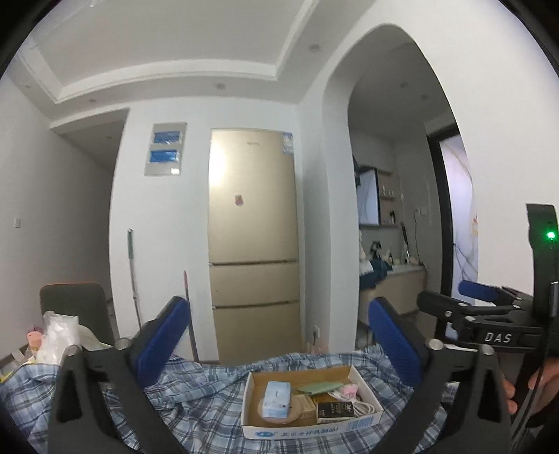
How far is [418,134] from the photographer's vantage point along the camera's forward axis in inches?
70.72

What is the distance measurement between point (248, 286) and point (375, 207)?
61.66 inches

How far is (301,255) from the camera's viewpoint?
1.832 meters

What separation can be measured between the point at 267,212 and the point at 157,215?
3.100 feet

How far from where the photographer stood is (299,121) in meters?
1.880

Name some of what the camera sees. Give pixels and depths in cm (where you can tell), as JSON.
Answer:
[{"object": "grey chair", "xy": [73, 307]}, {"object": "shallow cardboard box", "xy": [300, 431]}, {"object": "gold fridge", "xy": [253, 244], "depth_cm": 120.6}, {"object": "blue tissue pack", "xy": [276, 400], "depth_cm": 28.6}, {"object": "blue plaid shirt", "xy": [203, 395], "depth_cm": 33.7}, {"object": "plastic bag", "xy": [56, 335]}]

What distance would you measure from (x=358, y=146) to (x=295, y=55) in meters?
1.199

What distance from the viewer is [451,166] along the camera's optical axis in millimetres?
1491

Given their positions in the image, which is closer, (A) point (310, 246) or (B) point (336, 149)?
(B) point (336, 149)

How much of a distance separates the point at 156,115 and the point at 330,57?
159.2 cm

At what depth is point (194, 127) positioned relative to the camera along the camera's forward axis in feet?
5.307

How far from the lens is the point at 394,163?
2180mm

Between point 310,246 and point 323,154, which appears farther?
point 310,246

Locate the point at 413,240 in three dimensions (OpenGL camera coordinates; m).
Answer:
(1.441, -0.049, -1.986)

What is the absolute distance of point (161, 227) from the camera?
152.0cm

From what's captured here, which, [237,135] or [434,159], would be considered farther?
[434,159]

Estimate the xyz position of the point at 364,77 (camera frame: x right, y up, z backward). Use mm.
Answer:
(671, 1247, -1249)

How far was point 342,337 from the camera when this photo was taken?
4.672ft
